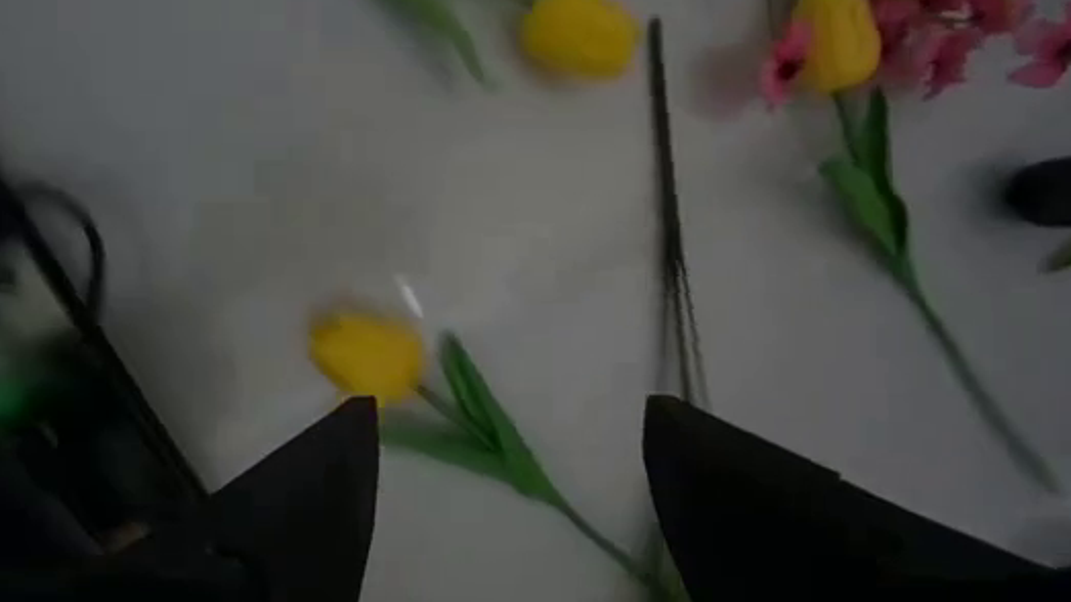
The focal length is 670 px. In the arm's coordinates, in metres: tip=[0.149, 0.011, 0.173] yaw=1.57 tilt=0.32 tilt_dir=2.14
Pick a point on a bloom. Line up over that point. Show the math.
Bloom: pixel (365, 349)
Going straight down, the gripper lands at: (364, 278)
Gap right in the picture ≈ -0.003 m
Gap up in the picture ≈ -0.026 m
Picture right, in the arm's axes = (cos(yaw), sin(yaw)) = (cos(1.57), sin(1.57)) = (0.001, 1.000)
Picture up, in the arm's axes = (-sin(yaw), cos(yaw)) = (-1.000, 0.001)
Move = gap right × picture right + gap up × picture up = -0.003 × (0.001, 1.000) + (-0.026) × (-1.000, 0.001) = (0.026, -0.003) m
New position = tip + move = (0.149, 0.011) + (0.026, -0.003) = (0.175, 0.008) m
Distance to move = √(0.026² + (-0.003)²) = 0.026 m
Lined up already (within 0.02 m)? 0.026 ≥ 0.02, so no
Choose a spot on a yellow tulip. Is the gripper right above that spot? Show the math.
Yellow tulip: pixel (580, 31)
Going straight down, the gripper lands at: (364, 278)
Gap right in the picture ≈ 0.083 m
Gap up in the picture ≈ 0.099 m
Picture right, in the arm's axes = (cos(yaw), sin(yaw)) = (cos(1.57), sin(1.57)) = (0.001, 1.000)
Picture up, in the arm's axes = (-sin(yaw), cos(yaw)) = (-1.000, 0.001)
Move = gap right × picture right + gap up × picture up = 0.083 × (0.001, 1.000) + 0.099 × (-1.000, 0.001) = (-0.099, 0.083) m
New position = tip + move = (0.149, 0.011) + (-0.099, 0.083) = (0.050, 0.094) m
Distance to move = √((-0.099)² + 0.083²) = 0.129 m
Lined up (within 0.02 m)? 0.129 ≥ 0.02, so no
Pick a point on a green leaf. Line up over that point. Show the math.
Green leaf: pixel (480, 404)
Going straight down, the gripper lands at: (364, 278)
Gap right in the picture ≈ 0.052 m
Gap up in the picture ≈ -0.061 m
Picture right, in the arm's axes = (cos(yaw), sin(yaw)) = (cos(1.57), sin(1.57)) = (0.001, 1.000)
Picture up, in the arm's axes = (-sin(yaw), cos(yaw)) = (-1.000, 0.001)
Move = gap right × picture right + gap up × picture up = 0.052 × (0.001, 1.000) + (-0.061) × (-1.000, 0.001) = (0.061, 0.052) m
New position = tip + move = (0.149, 0.011) + (0.061, 0.052) = (0.210, 0.063) m
Distance to move = √(0.061² + 0.052²) = 0.080 m
Lined up already (within 0.02 m)? 0.080 ≥ 0.02, so no
